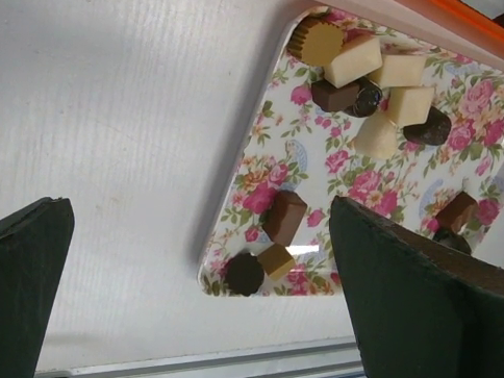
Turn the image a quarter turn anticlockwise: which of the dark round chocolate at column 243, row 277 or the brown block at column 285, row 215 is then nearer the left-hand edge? the brown block
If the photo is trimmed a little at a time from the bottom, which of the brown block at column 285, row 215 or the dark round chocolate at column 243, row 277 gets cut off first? the dark round chocolate
